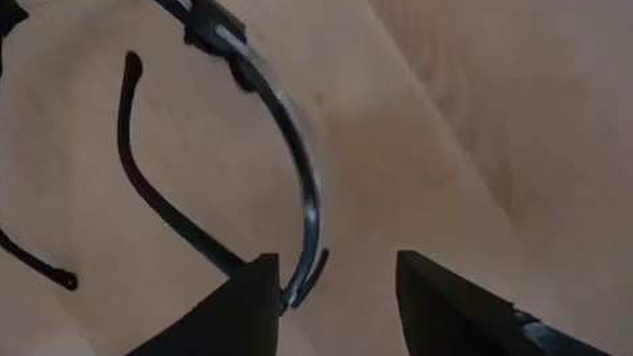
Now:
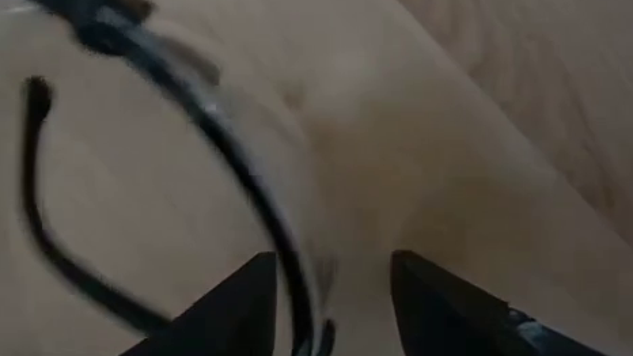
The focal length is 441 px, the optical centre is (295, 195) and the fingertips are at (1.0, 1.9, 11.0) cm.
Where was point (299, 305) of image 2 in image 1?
[310, 244]
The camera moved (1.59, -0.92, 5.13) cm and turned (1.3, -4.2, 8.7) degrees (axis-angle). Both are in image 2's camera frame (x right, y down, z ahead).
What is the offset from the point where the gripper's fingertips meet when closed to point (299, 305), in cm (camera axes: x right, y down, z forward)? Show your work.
Same point in image 1: (310, 244)
Lens distortion: small
Without the rotation = (310, 244) rotated by (-1.3, 4.2, -8.7) degrees = (351, 249)
Parallax in y = 249 − 305 = -56 px
Pixels from centre = 249 − 195 = 54 px
Depth = (focal length × move down − pixels from centre × move ahead) ÷ parallax = (441 × (-0.92) − 54 × 5.13) ÷ (-56) = (-405.72 − 277.02) ÷ (-56) = -682.74 ÷ (-56) = 12.2 cm
Right of the camera = (x − centre x) × depth ÷ focal length = (299 − 295) × 12.2 ÷ 441 = 0.1 cm
Down from the camera = (y − centre y) × depth ÷ focal length = (305 − 195) × 12.2 ÷ 441 = 3.0 cm
Offset = (right, down, depth) − fingertips = (0.1, 3.0, 12.2) − (1.0, 1.9, 11.0) = (-0.9, 1.1, 1.2) cm
Between the fingers? maybe
